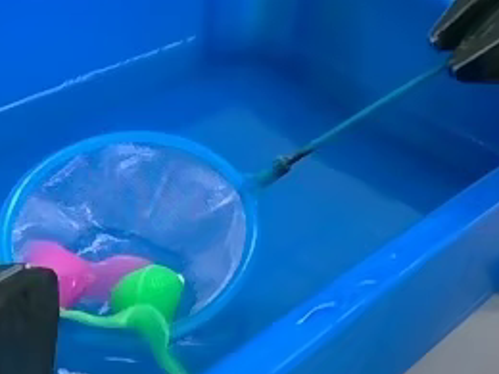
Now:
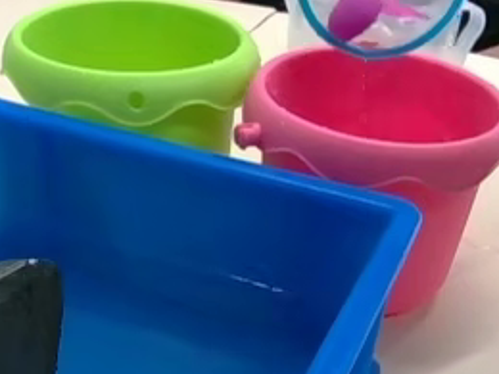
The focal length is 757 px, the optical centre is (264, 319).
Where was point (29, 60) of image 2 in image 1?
out of view
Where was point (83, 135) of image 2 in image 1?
out of view
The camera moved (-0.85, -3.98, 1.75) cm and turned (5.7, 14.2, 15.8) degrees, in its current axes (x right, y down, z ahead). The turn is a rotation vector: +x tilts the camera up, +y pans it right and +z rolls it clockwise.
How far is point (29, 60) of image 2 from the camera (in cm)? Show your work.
Match in image 1: out of view, so can't triangulate
Depth ≈ 33.9 cm
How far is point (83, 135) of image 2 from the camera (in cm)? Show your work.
Match in image 1: out of view, so can't triangulate
Depth ≈ 31.8 cm
